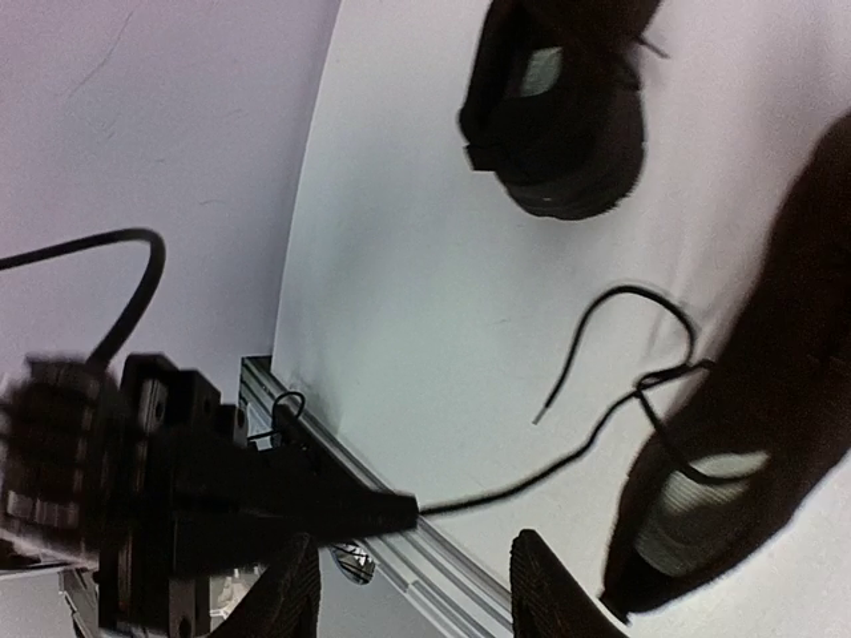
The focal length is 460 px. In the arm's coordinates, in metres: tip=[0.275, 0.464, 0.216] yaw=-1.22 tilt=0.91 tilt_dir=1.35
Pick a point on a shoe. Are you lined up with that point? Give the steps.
Shoe: pixel (551, 118)
Spot straight below the gripper: (683, 399)
Gap right in the image ≈ -0.036 m
Gap up in the image ≈ 0.145 m
Image right, in the arm's axes = (cos(yaw), sin(yaw)) = (cos(-1.22), sin(-1.22)) = (0.344, -0.939)
Image up, in the arm's axes = (-sin(yaw), cos(yaw)) = (0.939, 0.344)
Move = gap right × image right + gap up × image up = -0.036 × (0.344, -0.939) + 0.145 × (0.939, 0.344) = (0.124, 0.084) m
New position = tip + move = (0.275, 0.464) + (0.124, 0.084) = (0.399, 0.548) m
Distance to move = √(0.124² + 0.084²) = 0.150 m
Lined up (within 0.02 m)? 0.150 ≥ 0.02, so no
